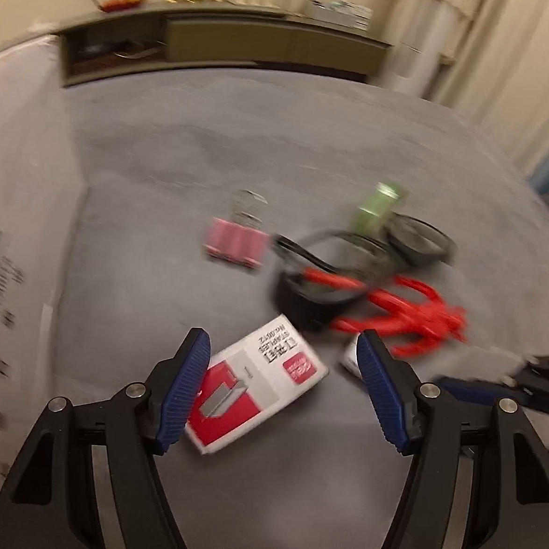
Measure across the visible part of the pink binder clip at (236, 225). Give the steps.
Physical span ≈ 3.3 cm
Edge pixels: (214, 219), (268, 234)
Span in the image = √((268 − 214)² + (234 − 219)²) = 56 px
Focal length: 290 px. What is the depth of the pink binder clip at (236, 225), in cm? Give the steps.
Distance = focal length × physical span / span in the image = 290 × 3.3 / 56 = 17.1 cm
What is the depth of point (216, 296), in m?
0.154
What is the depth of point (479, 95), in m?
1.208
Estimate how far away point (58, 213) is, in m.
0.126
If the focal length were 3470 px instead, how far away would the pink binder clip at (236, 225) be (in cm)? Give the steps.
Distance = focal length × physical span / span in the image = 3470 × 3.3 / 56 = 204.5 cm
